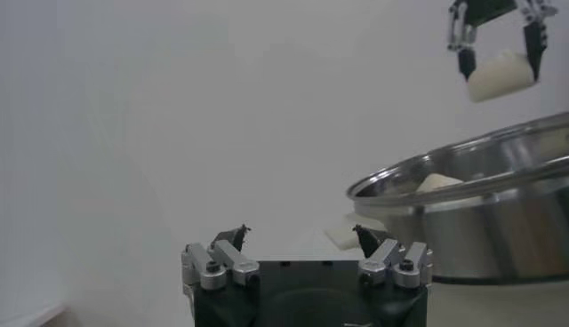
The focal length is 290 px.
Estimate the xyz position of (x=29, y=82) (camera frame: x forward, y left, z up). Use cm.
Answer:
(59.8, 52.9, 17.0)

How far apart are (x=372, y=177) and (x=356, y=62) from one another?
1.128 feet

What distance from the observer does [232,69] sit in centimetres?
62.7

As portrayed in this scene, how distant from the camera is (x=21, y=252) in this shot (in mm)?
608

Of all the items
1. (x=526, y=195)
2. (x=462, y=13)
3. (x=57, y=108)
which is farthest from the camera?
(x=57, y=108)

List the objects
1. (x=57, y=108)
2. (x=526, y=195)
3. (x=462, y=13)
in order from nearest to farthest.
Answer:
1. (x=526, y=195)
2. (x=462, y=13)
3. (x=57, y=108)

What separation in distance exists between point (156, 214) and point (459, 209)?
58.1 cm

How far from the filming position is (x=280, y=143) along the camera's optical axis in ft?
2.100

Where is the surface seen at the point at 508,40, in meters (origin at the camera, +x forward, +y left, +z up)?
(0.660, -0.509, 0.283)

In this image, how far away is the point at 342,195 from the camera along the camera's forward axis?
655 mm

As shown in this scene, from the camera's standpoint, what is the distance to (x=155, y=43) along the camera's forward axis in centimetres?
61.3

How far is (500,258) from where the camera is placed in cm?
21.3

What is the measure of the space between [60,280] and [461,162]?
2.618ft

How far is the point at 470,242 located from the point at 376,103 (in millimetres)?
474

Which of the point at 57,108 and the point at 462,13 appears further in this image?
the point at 57,108

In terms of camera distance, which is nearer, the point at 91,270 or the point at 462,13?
the point at 462,13

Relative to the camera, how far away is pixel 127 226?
62.3cm

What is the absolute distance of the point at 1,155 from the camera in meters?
0.599

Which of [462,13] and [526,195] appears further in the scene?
[462,13]

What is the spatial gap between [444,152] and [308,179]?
292mm

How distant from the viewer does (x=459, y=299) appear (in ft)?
0.778

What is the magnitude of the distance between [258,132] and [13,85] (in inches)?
20.07

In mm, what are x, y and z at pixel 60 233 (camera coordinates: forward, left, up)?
(613, 477, -145)
